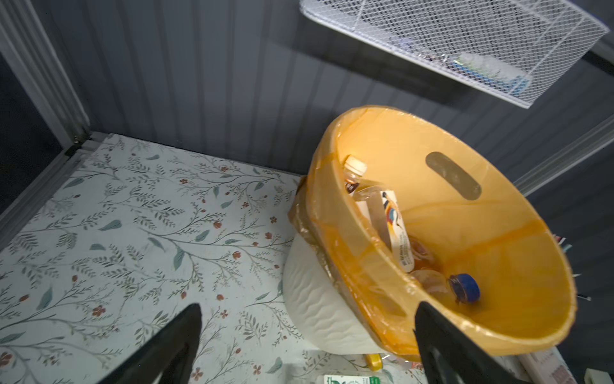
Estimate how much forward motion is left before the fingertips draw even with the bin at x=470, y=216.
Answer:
8.0 in
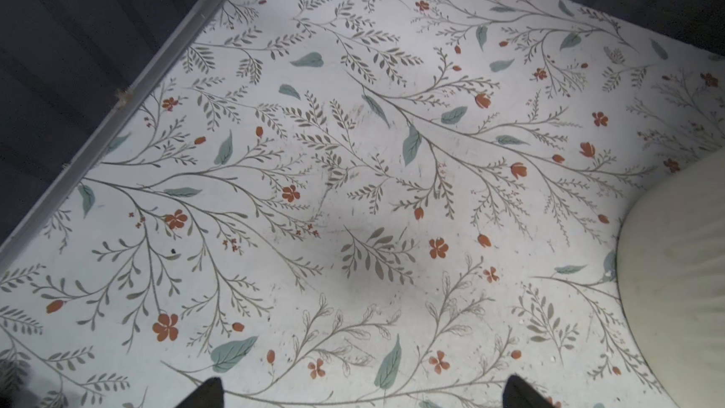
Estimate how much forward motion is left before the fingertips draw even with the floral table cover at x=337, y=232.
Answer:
5.6 in
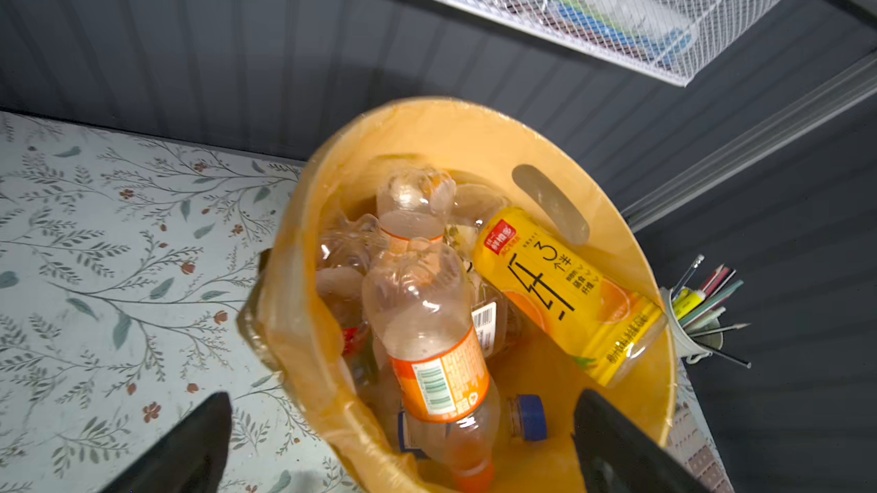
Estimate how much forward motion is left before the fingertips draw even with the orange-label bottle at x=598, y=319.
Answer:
4.2 in
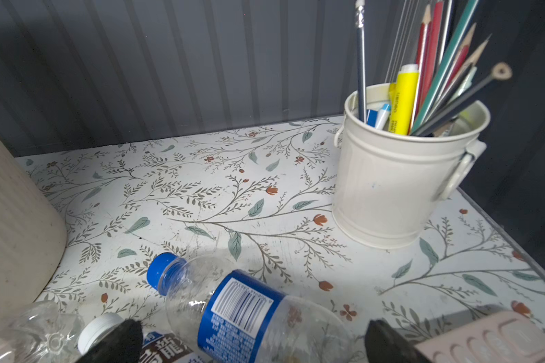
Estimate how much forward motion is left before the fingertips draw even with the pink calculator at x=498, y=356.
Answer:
1.0 in
